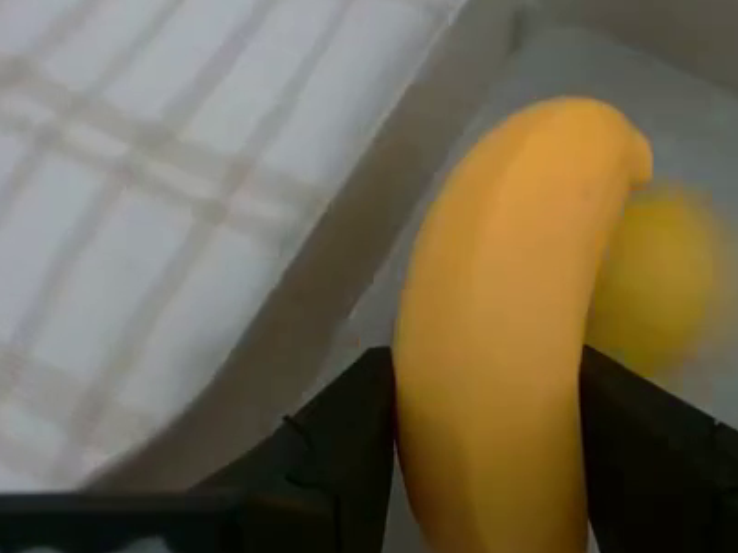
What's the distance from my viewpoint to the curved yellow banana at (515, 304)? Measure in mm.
~90 millimetres
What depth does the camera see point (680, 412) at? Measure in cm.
~7.2 centimetres
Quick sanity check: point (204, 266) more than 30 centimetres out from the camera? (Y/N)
N
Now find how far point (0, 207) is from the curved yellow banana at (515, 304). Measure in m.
~0.140 metres
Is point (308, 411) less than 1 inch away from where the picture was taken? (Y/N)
N
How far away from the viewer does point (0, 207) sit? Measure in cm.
~16.1 centimetres
